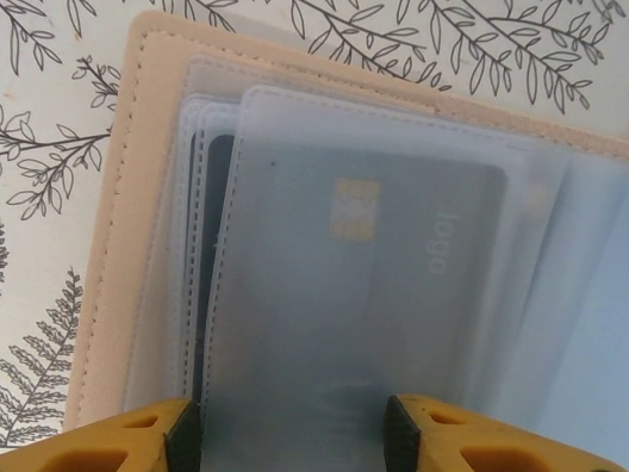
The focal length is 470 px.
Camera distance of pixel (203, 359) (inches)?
3.9 inches
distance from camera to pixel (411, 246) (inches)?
3.8 inches
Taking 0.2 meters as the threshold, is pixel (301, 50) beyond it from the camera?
no
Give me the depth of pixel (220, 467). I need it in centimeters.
10.3 centimeters
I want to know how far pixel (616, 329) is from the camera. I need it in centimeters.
10.4 centimeters
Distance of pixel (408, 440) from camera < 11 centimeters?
yes
